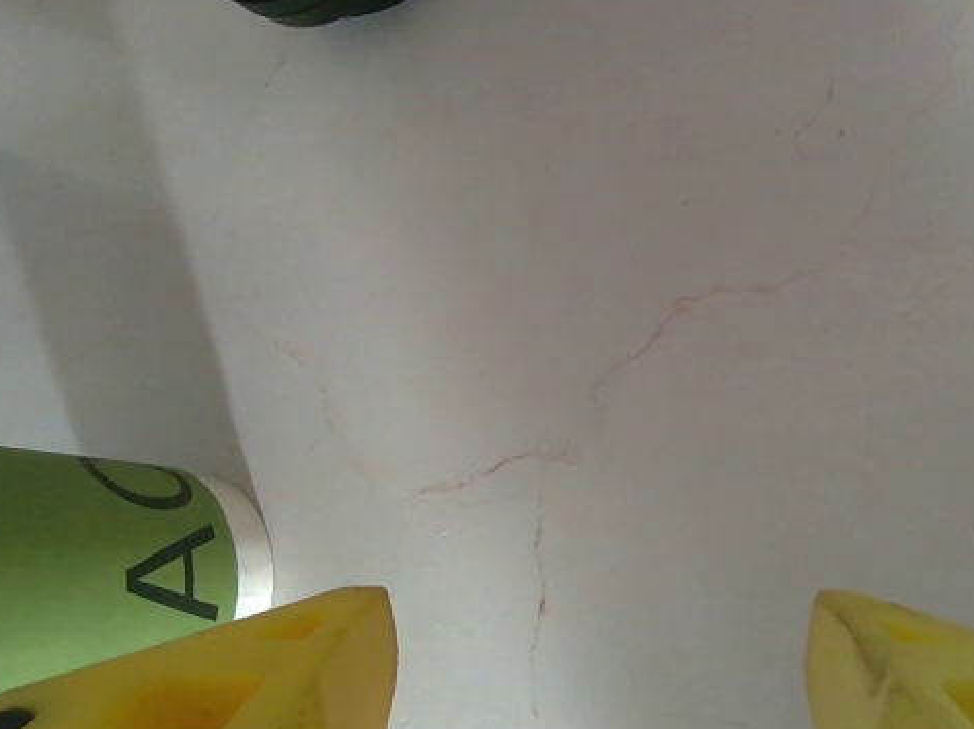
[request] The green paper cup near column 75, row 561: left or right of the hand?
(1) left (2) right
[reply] 1
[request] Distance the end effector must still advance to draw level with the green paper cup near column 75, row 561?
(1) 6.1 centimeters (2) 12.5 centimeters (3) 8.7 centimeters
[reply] 1
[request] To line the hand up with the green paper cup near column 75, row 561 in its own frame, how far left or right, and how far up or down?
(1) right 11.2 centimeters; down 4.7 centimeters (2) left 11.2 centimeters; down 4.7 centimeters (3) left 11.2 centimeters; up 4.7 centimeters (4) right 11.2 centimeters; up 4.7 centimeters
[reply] 2
